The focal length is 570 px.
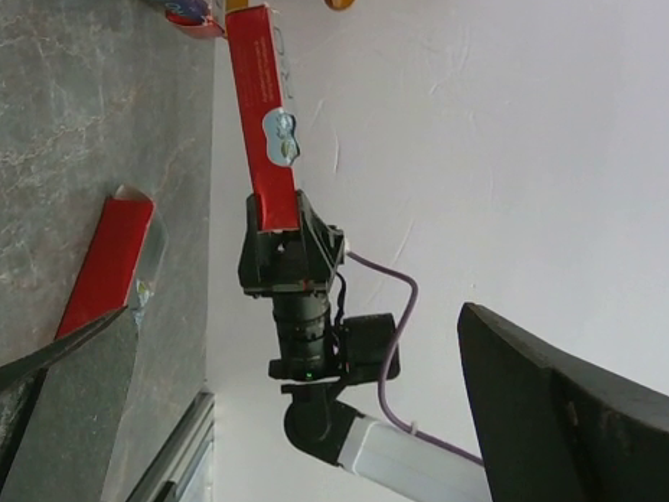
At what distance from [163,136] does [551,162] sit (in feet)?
1.68

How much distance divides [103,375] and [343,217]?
0.67 m

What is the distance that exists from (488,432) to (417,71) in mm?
686

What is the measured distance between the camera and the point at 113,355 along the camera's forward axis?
0.13 m

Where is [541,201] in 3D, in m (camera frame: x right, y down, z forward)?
(0.280, -0.068, 0.783)

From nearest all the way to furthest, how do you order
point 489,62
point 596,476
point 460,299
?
point 596,476, point 489,62, point 460,299

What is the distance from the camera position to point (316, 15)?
0.73 meters

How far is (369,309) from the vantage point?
2.657ft

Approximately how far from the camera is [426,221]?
0.79 meters

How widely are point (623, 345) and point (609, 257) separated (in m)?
0.13

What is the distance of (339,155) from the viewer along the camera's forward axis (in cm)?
76.6

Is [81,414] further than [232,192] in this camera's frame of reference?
No

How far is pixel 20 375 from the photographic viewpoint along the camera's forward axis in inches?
3.67

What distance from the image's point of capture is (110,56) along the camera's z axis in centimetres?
41.7

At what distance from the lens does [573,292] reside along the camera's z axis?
31.75 inches

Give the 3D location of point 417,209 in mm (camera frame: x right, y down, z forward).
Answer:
(113, -56, 784)

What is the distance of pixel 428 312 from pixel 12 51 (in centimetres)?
63.4

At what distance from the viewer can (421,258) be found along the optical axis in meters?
0.80

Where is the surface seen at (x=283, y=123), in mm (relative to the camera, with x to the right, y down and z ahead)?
(-44, -108, 477)

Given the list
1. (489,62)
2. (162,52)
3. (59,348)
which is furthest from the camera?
(489,62)

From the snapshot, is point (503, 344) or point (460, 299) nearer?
point (503, 344)

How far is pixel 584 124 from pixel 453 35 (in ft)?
0.69

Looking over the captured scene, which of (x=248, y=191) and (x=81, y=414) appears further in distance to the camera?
(x=248, y=191)
